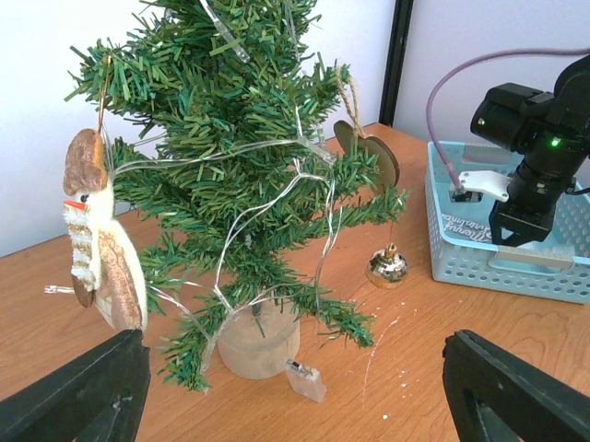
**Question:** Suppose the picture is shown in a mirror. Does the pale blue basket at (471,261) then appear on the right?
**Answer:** No

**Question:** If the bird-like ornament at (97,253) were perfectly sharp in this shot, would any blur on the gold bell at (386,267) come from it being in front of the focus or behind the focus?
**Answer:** Behind the focus

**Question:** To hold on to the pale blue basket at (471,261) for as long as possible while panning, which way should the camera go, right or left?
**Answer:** Right

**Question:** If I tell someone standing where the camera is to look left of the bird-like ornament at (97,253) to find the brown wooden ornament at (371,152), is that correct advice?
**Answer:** No

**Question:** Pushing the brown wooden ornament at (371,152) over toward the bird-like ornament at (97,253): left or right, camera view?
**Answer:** Left

